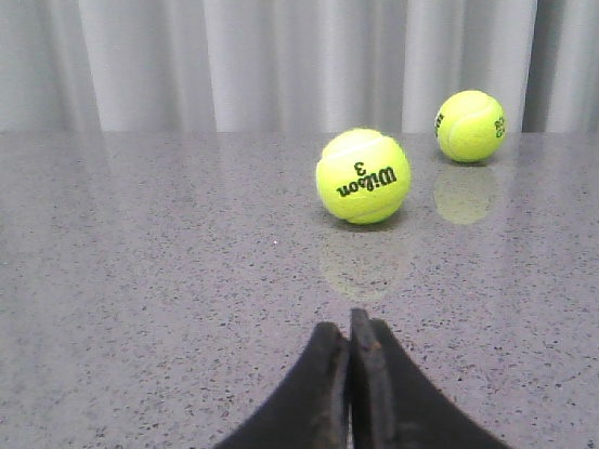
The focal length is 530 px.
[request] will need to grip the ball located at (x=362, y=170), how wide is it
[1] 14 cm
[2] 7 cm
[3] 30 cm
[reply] 2
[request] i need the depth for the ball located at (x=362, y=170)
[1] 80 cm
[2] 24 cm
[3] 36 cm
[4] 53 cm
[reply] 3
